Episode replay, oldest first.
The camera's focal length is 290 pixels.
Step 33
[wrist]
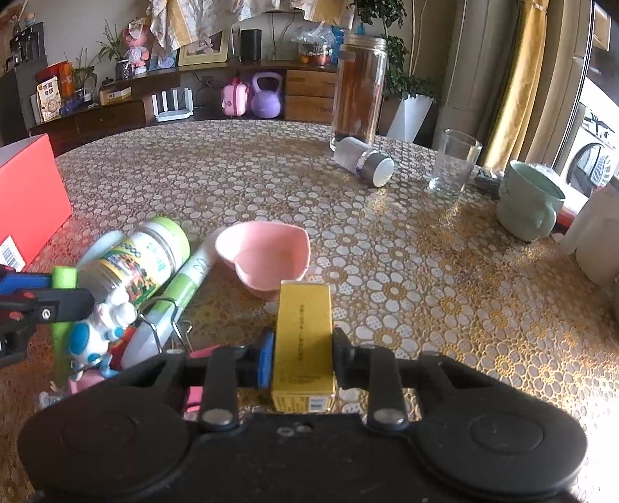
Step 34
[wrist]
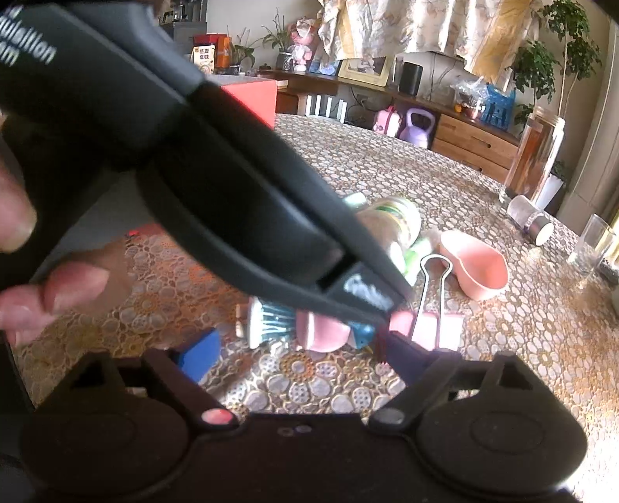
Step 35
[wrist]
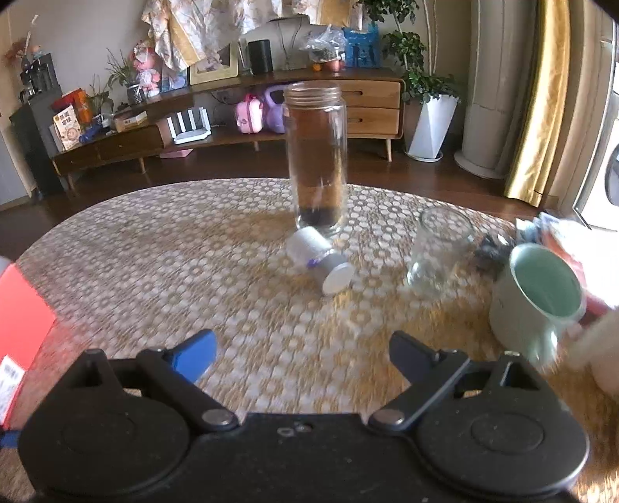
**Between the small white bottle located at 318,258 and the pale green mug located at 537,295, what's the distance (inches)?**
It's about 9 in.

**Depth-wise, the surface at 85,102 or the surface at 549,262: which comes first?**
The surface at 549,262 is in front.

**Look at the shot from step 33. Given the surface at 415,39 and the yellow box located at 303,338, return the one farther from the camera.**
Probably the surface at 415,39.

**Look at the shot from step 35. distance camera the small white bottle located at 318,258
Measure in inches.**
I'd estimate 11 in.

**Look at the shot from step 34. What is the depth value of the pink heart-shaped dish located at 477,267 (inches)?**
That's 9 in.

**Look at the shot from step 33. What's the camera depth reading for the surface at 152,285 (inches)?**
About 6 in.

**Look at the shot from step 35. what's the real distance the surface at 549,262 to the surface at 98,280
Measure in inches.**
Roughly 21 in.

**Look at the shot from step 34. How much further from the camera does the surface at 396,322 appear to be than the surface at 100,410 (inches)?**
That's about 4 in.

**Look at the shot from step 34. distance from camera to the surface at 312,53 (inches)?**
Depth: 66 in.

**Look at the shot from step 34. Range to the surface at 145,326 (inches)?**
The surface at 145,326 sits about 6 in away.

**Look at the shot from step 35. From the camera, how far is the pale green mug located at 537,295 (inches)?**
The camera is 9 in from the pale green mug located at 537,295.

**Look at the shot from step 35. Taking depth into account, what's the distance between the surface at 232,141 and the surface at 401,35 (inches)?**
approx 44 in

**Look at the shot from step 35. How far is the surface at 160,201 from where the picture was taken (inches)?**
The surface at 160,201 sits about 18 in away.

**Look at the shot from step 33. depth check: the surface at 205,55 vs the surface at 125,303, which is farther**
The surface at 205,55 lies farther out.

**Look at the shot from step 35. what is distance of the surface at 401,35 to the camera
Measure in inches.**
45 in or so.

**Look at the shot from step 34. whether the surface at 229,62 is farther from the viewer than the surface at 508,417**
yes

